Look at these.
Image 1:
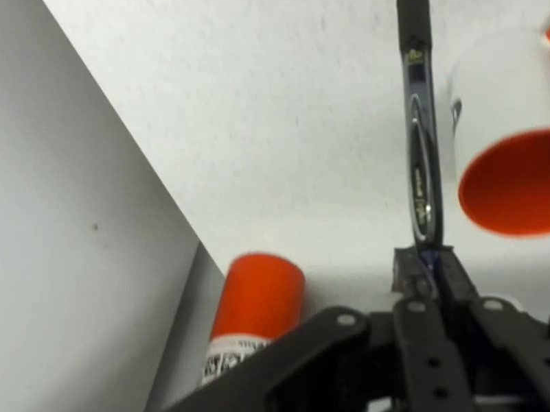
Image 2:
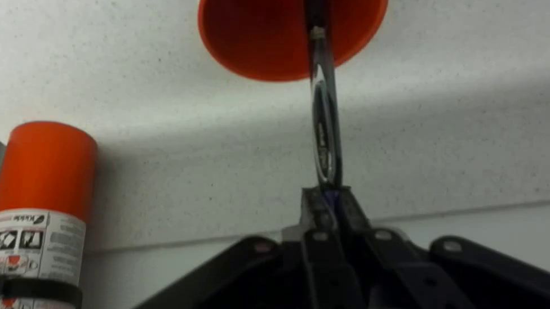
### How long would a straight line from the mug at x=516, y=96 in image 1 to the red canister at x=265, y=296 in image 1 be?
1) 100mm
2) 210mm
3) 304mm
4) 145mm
3

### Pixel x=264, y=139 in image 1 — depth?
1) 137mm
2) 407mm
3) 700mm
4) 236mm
2

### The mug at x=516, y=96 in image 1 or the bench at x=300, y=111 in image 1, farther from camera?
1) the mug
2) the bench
2

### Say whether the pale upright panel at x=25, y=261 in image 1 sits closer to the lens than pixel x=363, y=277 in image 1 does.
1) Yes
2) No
1

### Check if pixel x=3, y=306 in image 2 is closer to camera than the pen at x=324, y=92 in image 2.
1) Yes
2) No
2

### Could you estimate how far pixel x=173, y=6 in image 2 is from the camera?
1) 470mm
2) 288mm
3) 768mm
2

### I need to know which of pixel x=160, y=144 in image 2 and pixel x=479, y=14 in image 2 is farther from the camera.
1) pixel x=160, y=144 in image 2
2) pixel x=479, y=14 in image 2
1

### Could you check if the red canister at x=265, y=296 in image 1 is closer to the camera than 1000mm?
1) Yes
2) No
1

